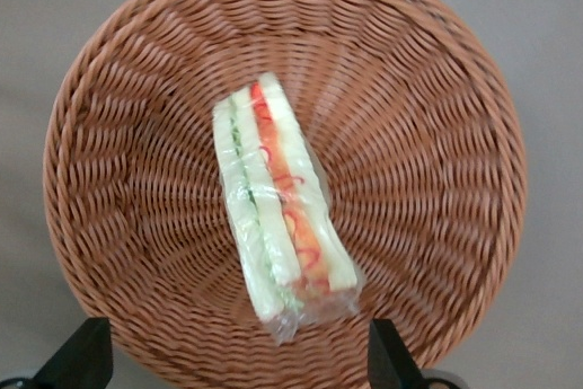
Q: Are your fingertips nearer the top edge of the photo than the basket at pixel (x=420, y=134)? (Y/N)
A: N.
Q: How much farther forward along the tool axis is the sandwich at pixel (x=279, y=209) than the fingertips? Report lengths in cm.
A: The forward offset of the sandwich at pixel (x=279, y=209) from the gripper's fingertips along the tool axis is 6.0 cm.
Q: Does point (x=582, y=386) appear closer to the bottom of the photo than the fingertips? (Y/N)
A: Y.
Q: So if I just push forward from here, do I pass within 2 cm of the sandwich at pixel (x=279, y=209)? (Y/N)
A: N
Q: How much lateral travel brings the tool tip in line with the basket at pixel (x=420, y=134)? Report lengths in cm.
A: Taken left-right from the claw, the basket at pixel (x=420, y=134) is located 11.0 cm right.
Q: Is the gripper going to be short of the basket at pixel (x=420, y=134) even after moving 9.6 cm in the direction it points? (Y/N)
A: Y
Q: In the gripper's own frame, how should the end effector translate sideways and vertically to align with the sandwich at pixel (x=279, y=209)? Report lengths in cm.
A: The alignment correction needed for the sandwich at pixel (x=279, y=209) in the tool frame is 1.4 cm right and 3.1 cm up.
